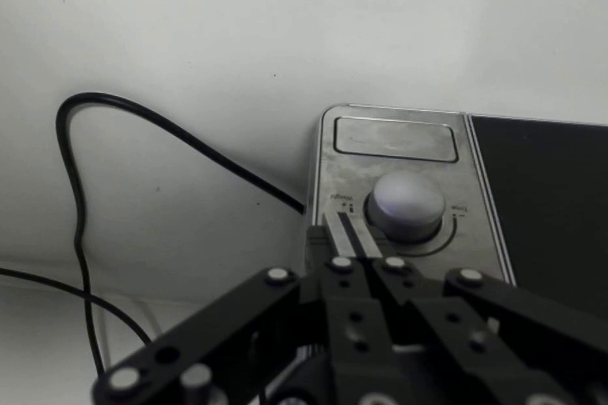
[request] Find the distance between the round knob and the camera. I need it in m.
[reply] 0.186 m
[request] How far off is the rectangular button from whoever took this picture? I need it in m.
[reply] 0.228 m
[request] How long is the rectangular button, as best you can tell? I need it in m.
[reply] 0.060 m
